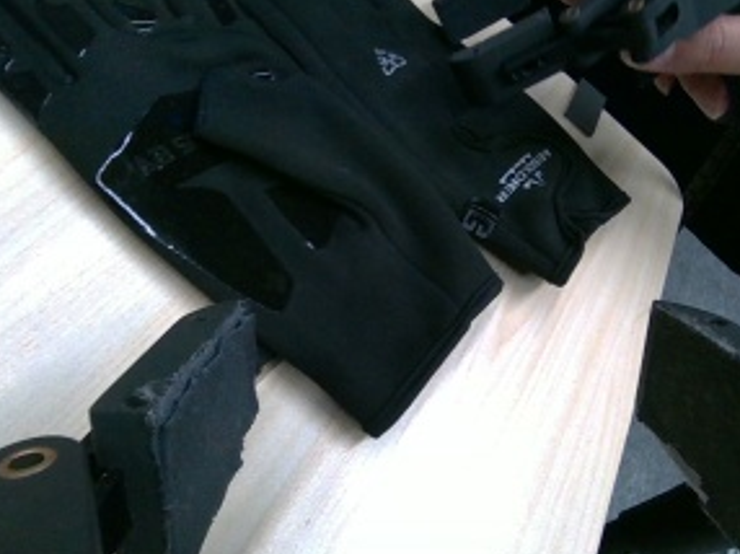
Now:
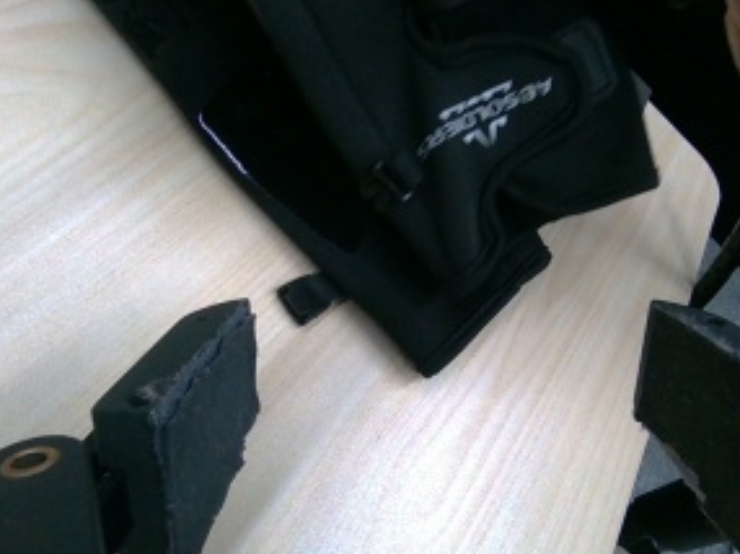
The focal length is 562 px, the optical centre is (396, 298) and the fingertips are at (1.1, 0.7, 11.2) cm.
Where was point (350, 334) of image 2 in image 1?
[283, 396]
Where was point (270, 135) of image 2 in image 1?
[180, 188]
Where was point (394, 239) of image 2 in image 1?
[329, 288]
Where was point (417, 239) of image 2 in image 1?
[355, 286]
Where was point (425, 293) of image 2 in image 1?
[367, 344]
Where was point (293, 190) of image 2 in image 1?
[209, 247]
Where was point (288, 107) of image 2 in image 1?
[201, 154]
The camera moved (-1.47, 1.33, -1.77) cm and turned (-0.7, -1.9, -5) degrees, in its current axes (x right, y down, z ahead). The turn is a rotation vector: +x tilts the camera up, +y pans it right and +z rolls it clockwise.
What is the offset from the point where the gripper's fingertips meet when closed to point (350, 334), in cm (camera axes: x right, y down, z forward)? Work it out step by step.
In image 1: (283, 396)
Lens distortion: small
Without the rotation = (283, 396) rotated by (0.7, 1.9, 5) degrees = (295, 379)
Shift in x = 295 − 350 = -55 px
Pixels from centre = 295 − 396 = -101 px
Depth = (focal length × move right − pixels from centre × move ahead) ÷ shift = (562 × (-1.47) − (-101) × (-1.77)) ÷ (-55) = (-826.14 − 178.77) ÷ (-55) = -1004.91 ÷ (-55) = 18.3 cm
Right of the camera = (x − centre x) × depth ÷ focal length = (350 − 396) × 18.3 ÷ 562 = -1.5 cm
Down from the camera = (y − centre y) × depth ÷ focal length = (334 − 298) × 18.3 ÷ 562 = 1.2 cm
Offset = (right, down, depth) − fingertips = (-1.5, 1.2, 18.3) − (1.1, 0.7, 11.2) = (-2.6, 0.5, 7.1) cm
If I closed now, would that point be between the fingertips? no
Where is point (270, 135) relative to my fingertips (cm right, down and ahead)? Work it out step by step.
In image 1: (180, 188)
Lens distortion: small
Without the rotation = (180, 188) rotated by (0.7, 1.9, 5) degrees = (211, 165)
Shift in x = 211 − 270 = -59 px
Pixels from centre = 211 − 396 = -185 px
Depth = (focal length × move right − pixels from centre × move ahead) ÷ shift = (562 × (-1.47) − (-185) × (-1.77)) ÷ (-59) = (-826.14 − 327.45) ÷ (-59) = -1153.59 ÷ (-59) = 19.6 cm
Right of the camera = (x − centre x) × depth ÷ focal length = (270 − 396) × 19.6 ÷ 562 = -4.4 cm
Down from the camera = (y − centre y) × depth ÷ focal length = (135 − 298) × 19.6 ÷ 562 = -5.7 cm
Offset = (right, down, depth) − fingertips = (-4.4, -5.7, 19.6) − (1.1, 0.7, 11.2) = (-5.5, -6.4, 8.4) cm
If I closed now, would that point be between the fingertips? no
